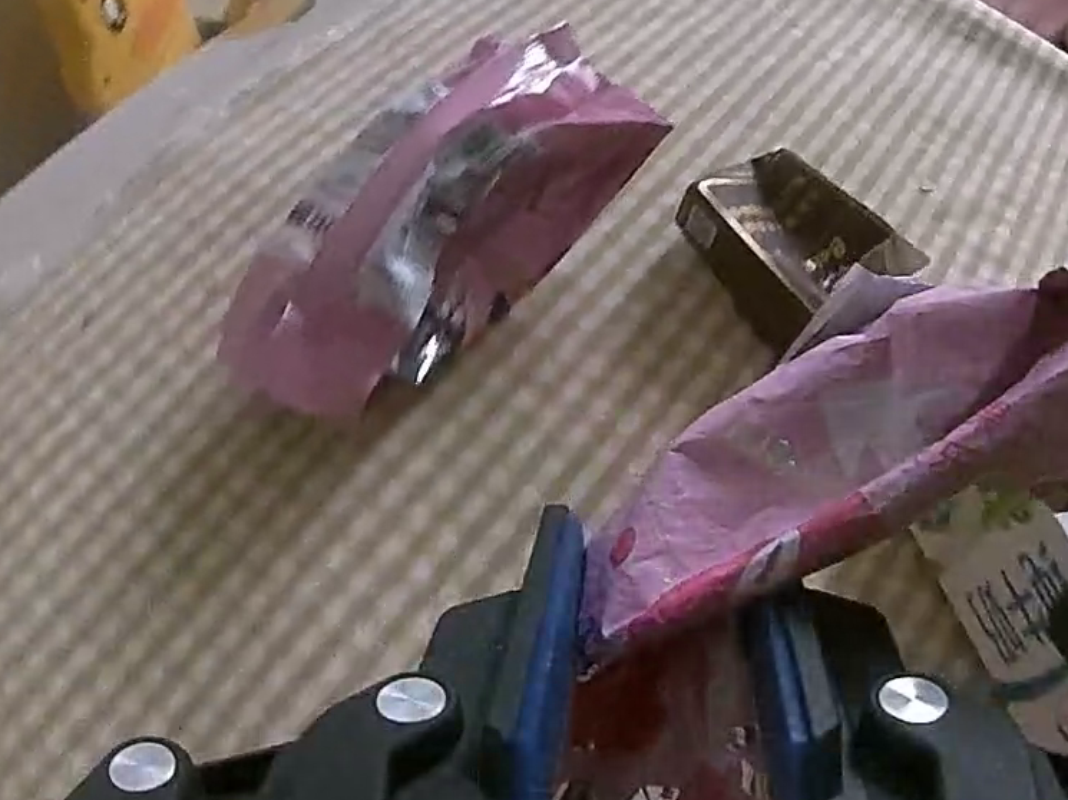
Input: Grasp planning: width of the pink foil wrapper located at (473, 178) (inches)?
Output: 2.8
